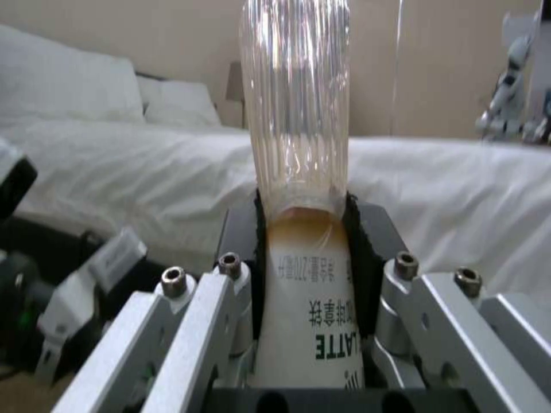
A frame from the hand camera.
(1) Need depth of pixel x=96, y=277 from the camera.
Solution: Approx. 9.1 in.
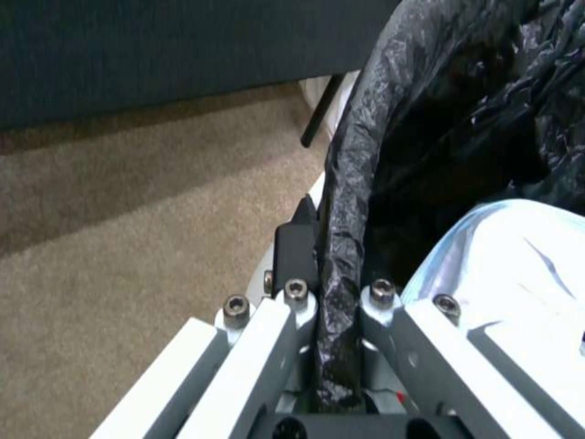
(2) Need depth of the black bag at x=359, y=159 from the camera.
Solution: Approx. 4.0 in.
